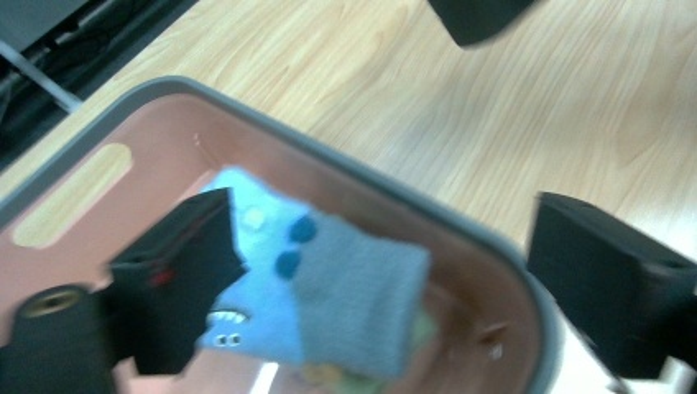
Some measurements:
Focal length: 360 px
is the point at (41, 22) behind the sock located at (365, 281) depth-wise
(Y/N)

Y

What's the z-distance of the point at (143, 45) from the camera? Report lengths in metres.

1.550 metres

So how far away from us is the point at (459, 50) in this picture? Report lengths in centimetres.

31.1 centimetres

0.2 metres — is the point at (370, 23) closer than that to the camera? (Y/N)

N

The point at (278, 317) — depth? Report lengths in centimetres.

15.7 centimetres

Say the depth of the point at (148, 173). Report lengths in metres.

0.257 metres

